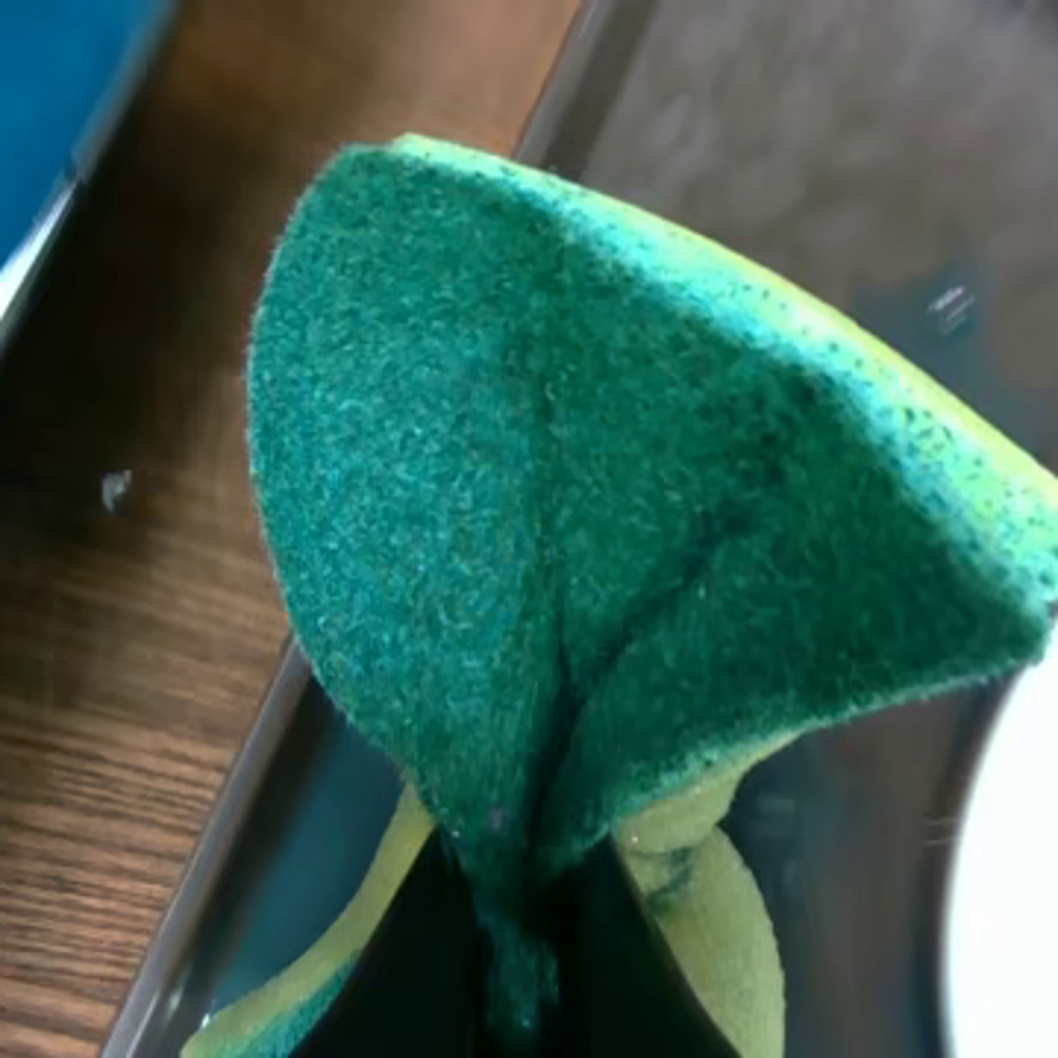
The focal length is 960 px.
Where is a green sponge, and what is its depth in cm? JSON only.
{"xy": [662, 539], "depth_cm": 8.6}
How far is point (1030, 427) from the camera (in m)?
0.185
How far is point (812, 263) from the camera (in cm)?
16.8
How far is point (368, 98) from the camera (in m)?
0.142
